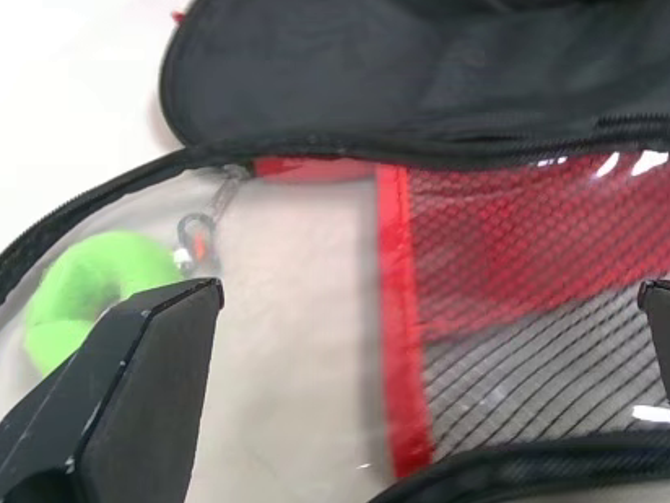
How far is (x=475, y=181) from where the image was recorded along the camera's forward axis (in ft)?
0.68

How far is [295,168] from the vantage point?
24.4 centimetres

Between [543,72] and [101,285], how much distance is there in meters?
0.18

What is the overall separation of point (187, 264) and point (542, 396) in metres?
0.13

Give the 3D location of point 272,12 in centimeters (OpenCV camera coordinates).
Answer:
(-3.0, -11.7, 31.4)

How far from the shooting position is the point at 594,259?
6.99 inches

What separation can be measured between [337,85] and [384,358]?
143mm

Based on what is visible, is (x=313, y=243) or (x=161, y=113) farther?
(x=161, y=113)

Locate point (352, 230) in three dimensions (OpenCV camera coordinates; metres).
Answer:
(0.006, -0.007, 0.222)

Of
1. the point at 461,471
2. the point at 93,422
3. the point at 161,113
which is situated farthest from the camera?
the point at 161,113

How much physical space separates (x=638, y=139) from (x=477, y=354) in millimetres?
89

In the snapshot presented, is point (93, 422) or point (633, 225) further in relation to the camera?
point (633, 225)

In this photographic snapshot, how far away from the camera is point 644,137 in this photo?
193 millimetres

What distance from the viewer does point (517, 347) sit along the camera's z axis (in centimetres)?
16.6

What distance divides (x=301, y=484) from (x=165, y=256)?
0.10 metres

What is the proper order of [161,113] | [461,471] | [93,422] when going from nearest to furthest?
1. [93,422]
2. [461,471]
3. [161,113]

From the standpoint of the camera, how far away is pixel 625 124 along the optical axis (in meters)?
0.20

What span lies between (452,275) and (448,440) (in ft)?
0.17

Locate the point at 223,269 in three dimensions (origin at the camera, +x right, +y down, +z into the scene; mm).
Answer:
(-39, 6, 229)

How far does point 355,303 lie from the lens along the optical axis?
0.20m

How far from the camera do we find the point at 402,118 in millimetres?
252

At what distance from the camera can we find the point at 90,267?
0.22 m

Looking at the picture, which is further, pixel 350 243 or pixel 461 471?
pixel 350 243
